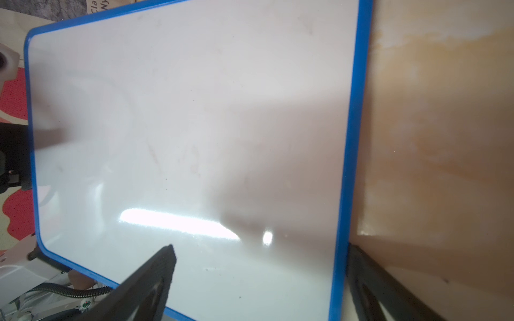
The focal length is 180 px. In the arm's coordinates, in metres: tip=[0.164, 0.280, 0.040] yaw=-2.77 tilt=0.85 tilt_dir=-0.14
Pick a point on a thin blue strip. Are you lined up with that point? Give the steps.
Thin blue strip: pixel (348, 153)
Going straight down, the gripper lands at: (288, 239)
Gap right in the picture ≈ 0.032 m
Gap up in the picture ≈ 0.053 m
Picture right, in the arm's axes = (cos(yaw), sin(yaw)) = (cos(-2.77), sin(-2.77)) = (-0.932, -0.363)
Picture up, in the arm's axes = (-sin(yaw), cos(yaw)) = (0.363, -0.932)
Move = gap right × picture right + gap up × picture up = 0.032 × (-0.932, -0.363) + 0.053 × (0.363, -0.932) = (-0.011, -0.061) m
Target = tip + move = (0.164, 0.280) + (-0.011, -0.061) = (0.153, 0.219) m
Distance to move = √((-0.011)² + (-0.061)²) = 0.062 m
Lined up (within 0.02 m)? 0.062 ≥ 0.02, so no
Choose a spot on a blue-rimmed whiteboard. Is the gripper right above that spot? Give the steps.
Blue-rimmed whiteboard: pixel (195, 104)
Going straight down, the gripper lands at: (288, 239)
Gap right in the picture ≈ -0.049 m
Gap up in the picture ≈ 0.080 m
Picture right, in the arm's axes = (cos(yaw), sin(yaw)) = (cos(-2.77), sin(-2.77)) = (-0.932, -0.363)
Picture up, in the arm's axes = (-sin(yaw), cos(yaw)) = (0.363, -0.932)
Move = gap right × picture right + gap up × picture up = -0.049 × (-0.932, -0.363) + 0.080 × (0.363, -0.932) = (0.075, -0.057) m
Target = tip + move = (0.164, 0.280) + (0.075, -0.057) = (0.239, 0.223) m
Distance to move = √(0.075² + (-0.057)²) = 0.094 m
Lined up (within 0.02 m)? 0.094 ≥ 0.02, so no
